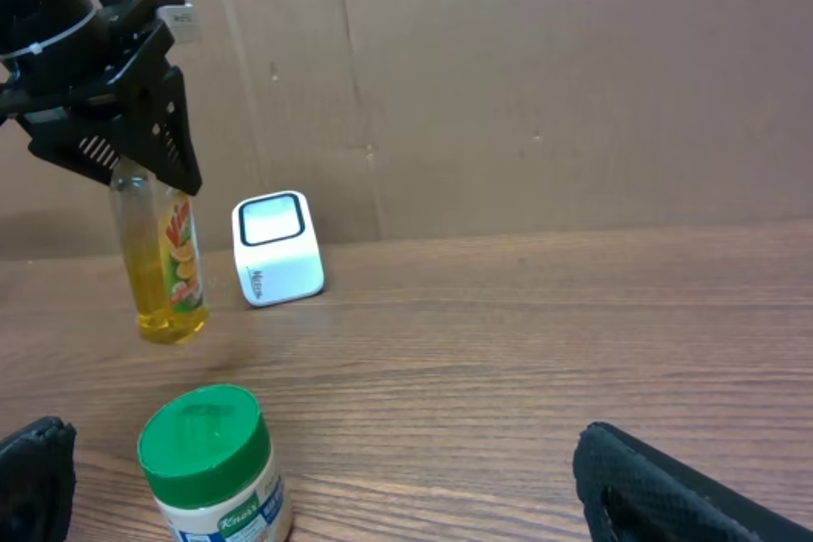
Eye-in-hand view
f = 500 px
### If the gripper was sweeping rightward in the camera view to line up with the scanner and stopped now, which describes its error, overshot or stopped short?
Overshot.

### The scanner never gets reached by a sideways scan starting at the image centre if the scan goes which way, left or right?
Right.

